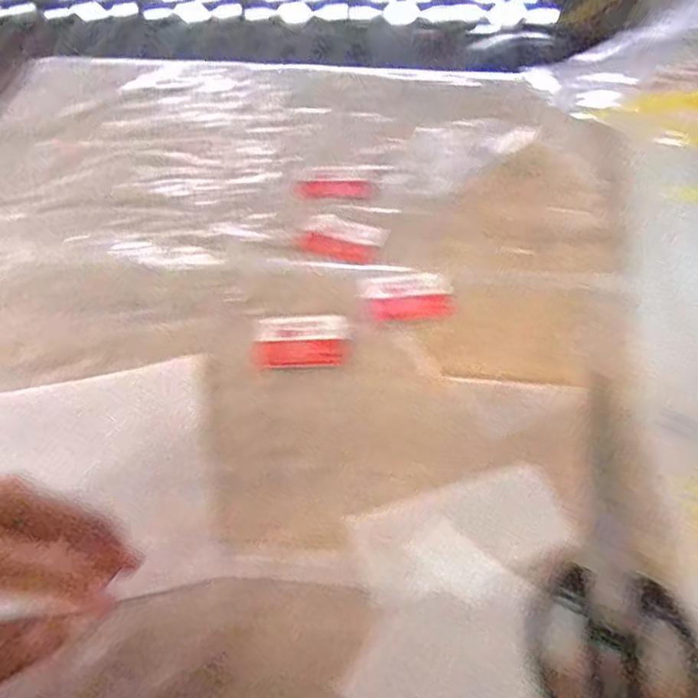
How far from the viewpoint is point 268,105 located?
0.545 meters

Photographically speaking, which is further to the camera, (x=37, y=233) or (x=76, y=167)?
(x=76, y=167)

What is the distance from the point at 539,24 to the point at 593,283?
2.365 metres

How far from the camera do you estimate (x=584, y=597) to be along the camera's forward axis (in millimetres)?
273

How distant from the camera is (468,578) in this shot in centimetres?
28.4

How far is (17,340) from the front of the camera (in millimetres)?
375

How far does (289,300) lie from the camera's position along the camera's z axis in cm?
39.2

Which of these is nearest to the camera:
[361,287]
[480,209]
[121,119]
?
[361,287]

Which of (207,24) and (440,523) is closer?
(440,523)

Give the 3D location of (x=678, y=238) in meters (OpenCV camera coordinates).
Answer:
(0.211, -0.071, 0.378)

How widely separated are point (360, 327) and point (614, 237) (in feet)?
0.600

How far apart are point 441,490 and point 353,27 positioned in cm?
255.2

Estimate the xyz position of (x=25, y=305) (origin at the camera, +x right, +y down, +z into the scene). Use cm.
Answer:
(-21.5, -2.9, 39.3)

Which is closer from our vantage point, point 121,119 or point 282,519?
point 282,519

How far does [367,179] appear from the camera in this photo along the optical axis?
465 millimetres

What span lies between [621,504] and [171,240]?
0.337m

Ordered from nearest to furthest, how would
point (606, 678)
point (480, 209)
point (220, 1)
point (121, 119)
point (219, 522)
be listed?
1. point (606, 678)
2. point (219, 522)
3. point (480, 209)
4. point (121, 119)
5. point (220, 1)

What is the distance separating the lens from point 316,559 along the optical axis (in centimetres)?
28.9

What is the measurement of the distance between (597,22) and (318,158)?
221.5 cm

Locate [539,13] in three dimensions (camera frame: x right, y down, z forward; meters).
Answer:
(0.737, -1.300, 2.293)

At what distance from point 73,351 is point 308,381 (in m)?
0.150

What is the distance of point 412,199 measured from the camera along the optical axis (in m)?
0.451

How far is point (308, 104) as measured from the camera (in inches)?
21.09
